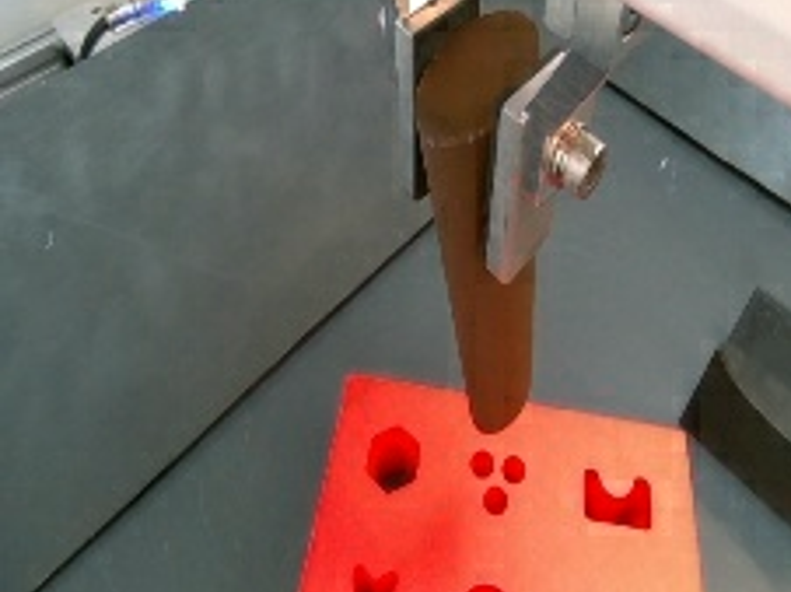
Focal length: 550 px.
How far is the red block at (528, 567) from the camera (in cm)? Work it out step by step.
Actual span: about 22.8 cm
Edges: (306, 567), (698, 567)
Span in pixels = 698 - 306 = 392 px
Depth = focal length * actual span / span in pixels = 550 * 22.8 / 392 = 32.0 cm
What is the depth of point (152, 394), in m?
0.389
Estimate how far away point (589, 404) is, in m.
0.425
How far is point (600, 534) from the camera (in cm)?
32.7
